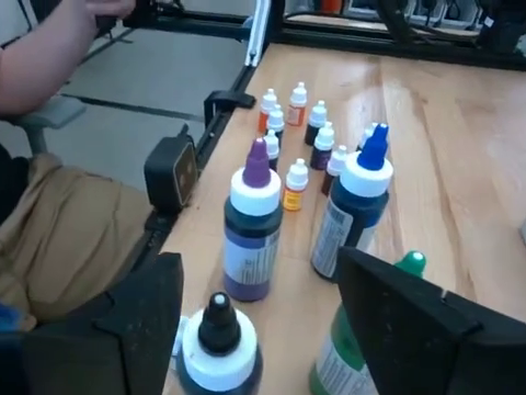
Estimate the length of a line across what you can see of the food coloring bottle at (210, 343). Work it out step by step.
Real span ≈ 2.9 cm
Edge pixels: (181, 343), (258, 343)
Span in the image = 258 - 181 = 77 px
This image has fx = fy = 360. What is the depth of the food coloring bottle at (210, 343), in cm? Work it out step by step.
Depth = focal length × real span / span in the image = 360 × 2.9 / 77 = 13.6 cm
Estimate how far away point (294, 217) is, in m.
0.307
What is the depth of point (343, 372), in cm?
16.2
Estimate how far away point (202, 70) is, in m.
2.397
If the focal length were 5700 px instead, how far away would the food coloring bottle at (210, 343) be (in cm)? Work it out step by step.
Depth = focal length × real span / span in the image = 5700 × 2.9 / 77 = 214.7 cm
